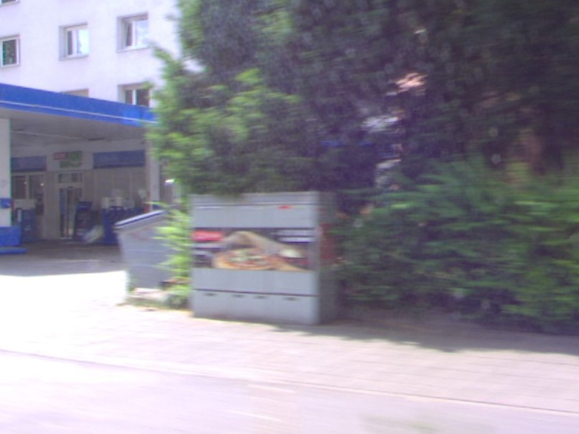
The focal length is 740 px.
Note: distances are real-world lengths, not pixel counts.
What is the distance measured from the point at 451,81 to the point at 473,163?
0.97m

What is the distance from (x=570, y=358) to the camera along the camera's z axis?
264 inches

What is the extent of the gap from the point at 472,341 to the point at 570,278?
1.23 metres

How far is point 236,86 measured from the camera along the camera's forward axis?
1045 centimetres

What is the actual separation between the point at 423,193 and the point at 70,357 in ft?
13.3

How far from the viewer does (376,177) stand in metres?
8.72

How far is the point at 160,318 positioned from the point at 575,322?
5526 millimetres

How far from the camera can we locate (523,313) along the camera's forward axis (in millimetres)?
7885

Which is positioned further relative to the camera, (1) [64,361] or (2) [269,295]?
(2) [269,295]

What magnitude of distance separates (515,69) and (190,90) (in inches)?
176

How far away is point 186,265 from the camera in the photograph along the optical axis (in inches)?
436

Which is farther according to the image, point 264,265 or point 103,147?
point 103,147

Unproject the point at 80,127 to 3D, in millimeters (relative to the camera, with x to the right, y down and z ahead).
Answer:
(-7487, -3169, 29420)

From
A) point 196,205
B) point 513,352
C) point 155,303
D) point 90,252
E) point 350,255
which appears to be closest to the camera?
point 513,352

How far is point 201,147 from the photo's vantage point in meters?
10.1

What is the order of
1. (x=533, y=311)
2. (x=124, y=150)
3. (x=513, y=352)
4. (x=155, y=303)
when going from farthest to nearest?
(x=124, y=150)
(x=155, y=303)
(x=533, y=311)
(x=513, y=352)

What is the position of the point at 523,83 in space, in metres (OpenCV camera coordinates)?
(2.74, -1.52, 8.45)

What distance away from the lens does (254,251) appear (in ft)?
31.5

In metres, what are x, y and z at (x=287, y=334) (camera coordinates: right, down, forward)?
(0.00, 1.30, 8.66)

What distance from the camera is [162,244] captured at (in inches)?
518

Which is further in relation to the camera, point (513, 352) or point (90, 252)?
point (90, 252)

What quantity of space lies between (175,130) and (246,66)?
1.29 metres

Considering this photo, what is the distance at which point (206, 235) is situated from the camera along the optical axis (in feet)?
33.3
